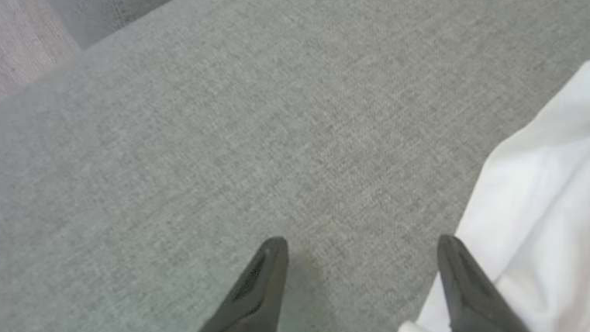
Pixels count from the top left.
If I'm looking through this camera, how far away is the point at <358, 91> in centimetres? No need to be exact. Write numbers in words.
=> thirteen centimetres
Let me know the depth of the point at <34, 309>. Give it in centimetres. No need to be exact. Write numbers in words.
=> twelve centimetres
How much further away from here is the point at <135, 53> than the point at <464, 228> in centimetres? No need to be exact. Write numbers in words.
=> six centimetres
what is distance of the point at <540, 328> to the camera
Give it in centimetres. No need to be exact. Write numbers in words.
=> eight centimetres
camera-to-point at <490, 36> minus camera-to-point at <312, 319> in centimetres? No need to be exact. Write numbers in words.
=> three centimetres
